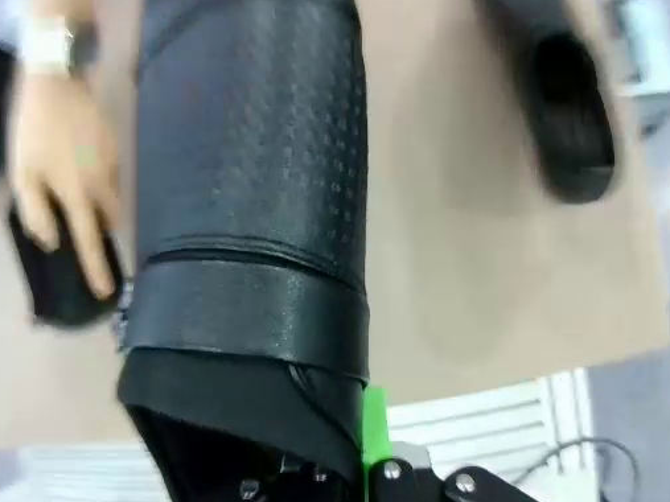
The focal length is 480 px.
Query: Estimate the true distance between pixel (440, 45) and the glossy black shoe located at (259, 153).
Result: 0.359 m
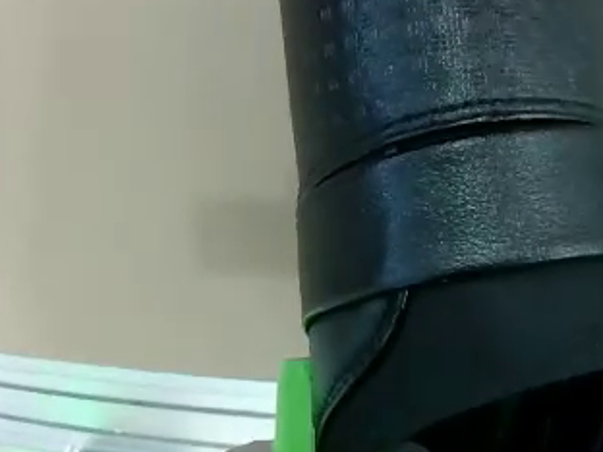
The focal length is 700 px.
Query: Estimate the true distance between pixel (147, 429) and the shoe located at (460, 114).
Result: 0.419 m
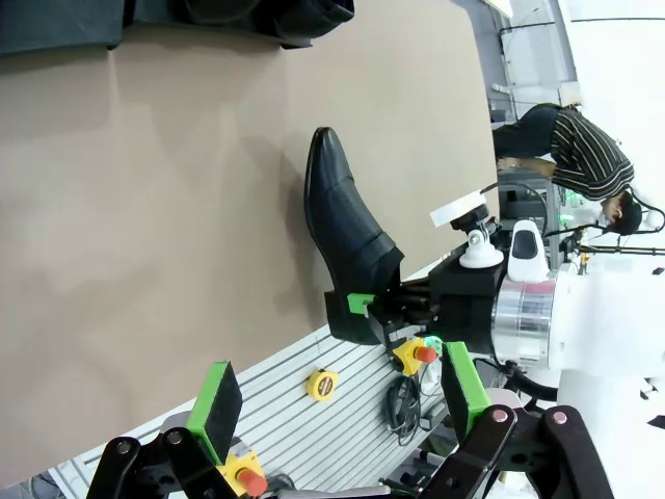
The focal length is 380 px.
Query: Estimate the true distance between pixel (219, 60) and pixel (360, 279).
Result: 0.300 m
